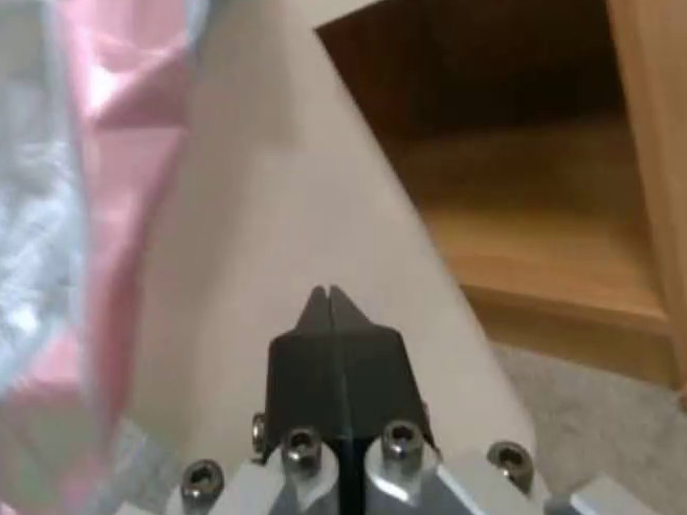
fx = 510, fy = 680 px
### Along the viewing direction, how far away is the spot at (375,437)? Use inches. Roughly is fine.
about 4 in

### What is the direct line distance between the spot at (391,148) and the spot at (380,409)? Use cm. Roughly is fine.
about 62 cm

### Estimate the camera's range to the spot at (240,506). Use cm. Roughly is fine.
about 7 cm

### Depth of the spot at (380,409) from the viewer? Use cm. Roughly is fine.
about 11 cm

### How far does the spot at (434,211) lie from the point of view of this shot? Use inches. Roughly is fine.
about 23 in

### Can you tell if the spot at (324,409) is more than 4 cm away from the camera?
yes

